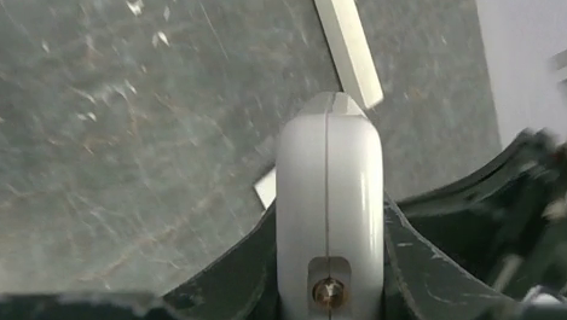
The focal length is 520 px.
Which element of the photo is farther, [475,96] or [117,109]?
[475,96]

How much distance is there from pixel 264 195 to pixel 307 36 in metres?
0.15

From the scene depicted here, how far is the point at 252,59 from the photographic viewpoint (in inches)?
15.66

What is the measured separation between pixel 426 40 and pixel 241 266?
58.6cm

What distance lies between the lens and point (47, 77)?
0.29 meters

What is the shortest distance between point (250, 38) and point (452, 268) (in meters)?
0.34

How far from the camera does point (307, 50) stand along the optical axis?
449mm

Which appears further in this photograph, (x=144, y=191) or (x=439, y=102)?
(x=439, y=102)

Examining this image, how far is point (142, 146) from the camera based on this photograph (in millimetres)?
324

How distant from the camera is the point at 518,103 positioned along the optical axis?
788 millimetres

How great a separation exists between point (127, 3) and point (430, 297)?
29.9 centimetres

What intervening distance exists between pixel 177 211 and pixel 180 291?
0.26 m

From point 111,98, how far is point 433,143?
407 millimetres

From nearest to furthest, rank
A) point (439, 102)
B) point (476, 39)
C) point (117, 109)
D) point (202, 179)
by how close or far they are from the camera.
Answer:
point (117, 109) < point (202, 179) < point (439, 102) < point (476, 39)

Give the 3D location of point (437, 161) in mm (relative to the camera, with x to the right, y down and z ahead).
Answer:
(185, 1, 612)

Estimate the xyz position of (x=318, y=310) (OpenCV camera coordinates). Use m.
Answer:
(0.006, 0.023, 0.081)

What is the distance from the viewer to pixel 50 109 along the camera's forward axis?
28.6cm

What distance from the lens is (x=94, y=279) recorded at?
297 mm

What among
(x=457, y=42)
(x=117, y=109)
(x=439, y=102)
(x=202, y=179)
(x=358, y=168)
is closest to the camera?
(x=358, y=168)

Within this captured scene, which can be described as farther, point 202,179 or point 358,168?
point 202,179

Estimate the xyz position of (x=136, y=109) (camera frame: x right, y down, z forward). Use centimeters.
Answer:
(-8.7, -3.1, 32.3)

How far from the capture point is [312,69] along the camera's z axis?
0.45 metres

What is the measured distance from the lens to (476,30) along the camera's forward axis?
751 millimetres
